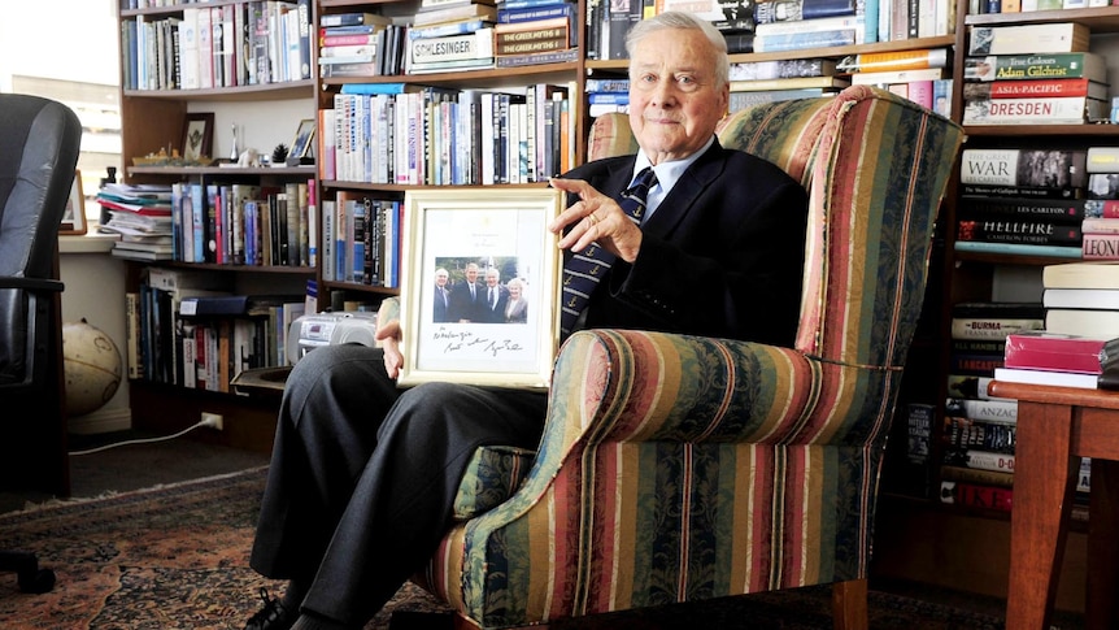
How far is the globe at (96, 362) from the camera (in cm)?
366.4
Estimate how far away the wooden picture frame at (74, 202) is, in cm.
380.7
